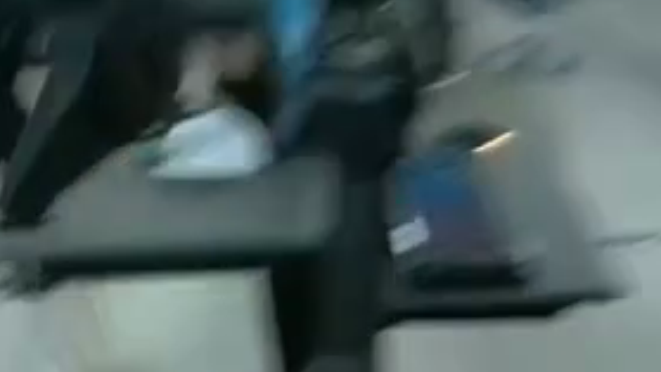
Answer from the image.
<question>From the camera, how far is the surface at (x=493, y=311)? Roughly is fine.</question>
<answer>896 millimeters</answer>
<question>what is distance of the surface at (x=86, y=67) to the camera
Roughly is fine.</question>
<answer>264 millimeters</answer>
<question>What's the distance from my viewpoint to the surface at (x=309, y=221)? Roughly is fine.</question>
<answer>888 millimeters</answer>
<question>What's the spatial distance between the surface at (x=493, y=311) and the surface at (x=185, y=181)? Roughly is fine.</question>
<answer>438 millimeters</answer>
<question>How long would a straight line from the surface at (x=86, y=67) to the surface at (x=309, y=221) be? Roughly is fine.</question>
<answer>632 millimeters</answer>
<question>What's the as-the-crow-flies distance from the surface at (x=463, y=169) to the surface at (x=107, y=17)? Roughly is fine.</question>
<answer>992 millimeters</answer>
